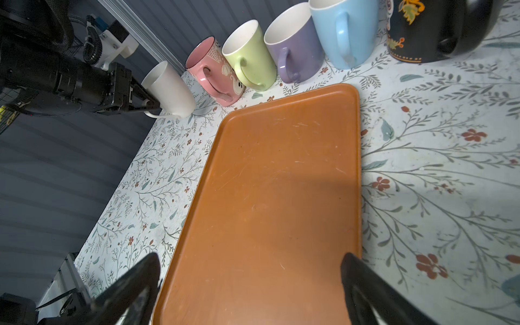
> How much must you move, and which ways, to put your fingers on the white mug at pixel column 168, row 87?
left by 6.5 inches, up by 1.6 inches, forward by 13.4 inches
> Break down the path from the hand to the pink mug at pixel column 214, row 73 into its three gripper-frame parts.
left by 2.8 inches, up by 2.6 inches, forward by 13.6 inches
